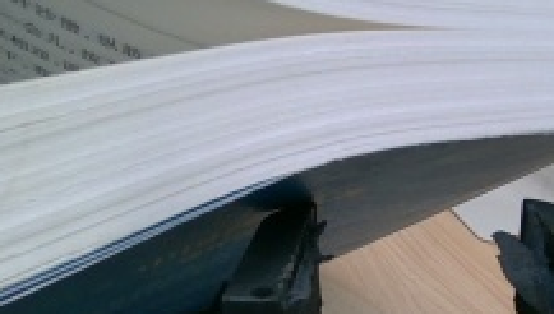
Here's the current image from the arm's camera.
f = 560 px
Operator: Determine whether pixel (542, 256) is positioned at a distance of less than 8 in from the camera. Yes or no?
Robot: Yes.
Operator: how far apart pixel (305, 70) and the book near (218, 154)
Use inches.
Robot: Approximately 0.9 in.
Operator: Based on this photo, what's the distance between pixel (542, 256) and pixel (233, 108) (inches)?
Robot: Approximately 2.4 in.
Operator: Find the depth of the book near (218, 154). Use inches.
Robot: Approximately 4.1 in.
